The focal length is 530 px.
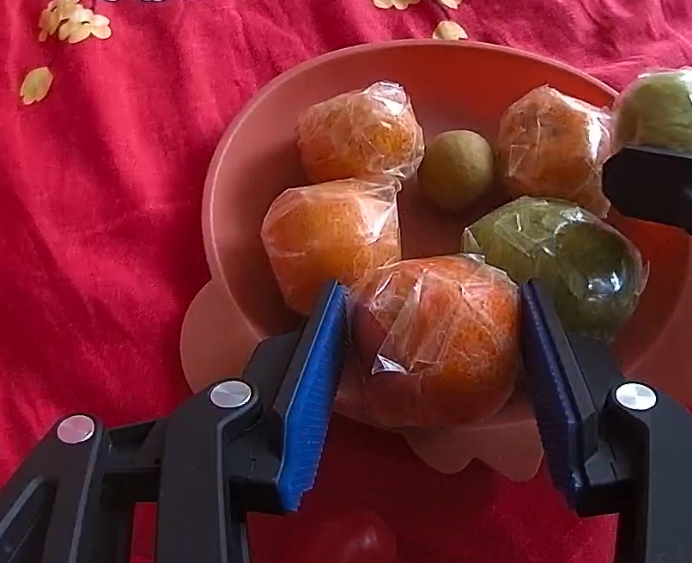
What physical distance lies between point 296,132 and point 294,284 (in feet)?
0.171

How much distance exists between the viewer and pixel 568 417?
0.077 meters

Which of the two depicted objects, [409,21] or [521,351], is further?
[409,21]

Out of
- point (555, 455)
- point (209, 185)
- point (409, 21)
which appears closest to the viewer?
point (555, 455)

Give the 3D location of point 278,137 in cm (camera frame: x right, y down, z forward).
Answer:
(-2.2, -4.6, 16.6)

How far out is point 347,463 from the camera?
0.138 metres

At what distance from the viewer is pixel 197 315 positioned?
142 millimetres

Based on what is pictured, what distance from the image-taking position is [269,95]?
164 mm

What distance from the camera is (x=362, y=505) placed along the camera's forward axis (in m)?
0.135

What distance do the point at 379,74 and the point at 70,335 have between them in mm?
136

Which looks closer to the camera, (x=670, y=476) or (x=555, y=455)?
(x=670, y=476)

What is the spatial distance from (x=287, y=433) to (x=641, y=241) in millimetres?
134

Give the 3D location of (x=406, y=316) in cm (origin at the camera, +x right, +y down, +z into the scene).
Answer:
(1.2, 0.7, 10.6)

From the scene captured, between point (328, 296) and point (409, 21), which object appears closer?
point (328, 296)

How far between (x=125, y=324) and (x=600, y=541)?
0.151m

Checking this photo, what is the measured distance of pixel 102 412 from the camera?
0.463ft

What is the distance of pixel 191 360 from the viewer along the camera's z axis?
0.139m

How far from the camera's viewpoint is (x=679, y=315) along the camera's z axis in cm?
13.8

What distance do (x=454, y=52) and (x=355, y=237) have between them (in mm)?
90

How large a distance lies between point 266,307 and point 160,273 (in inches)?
1.39

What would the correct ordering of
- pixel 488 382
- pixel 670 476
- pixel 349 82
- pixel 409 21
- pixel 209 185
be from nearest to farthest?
pixel 670 476
pixel 488 382
pixel 209 185
pixel 349 82
pixel 409 21

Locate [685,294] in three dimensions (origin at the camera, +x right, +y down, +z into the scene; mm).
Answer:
(103, 8, 140)

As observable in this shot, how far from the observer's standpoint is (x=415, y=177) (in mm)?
170
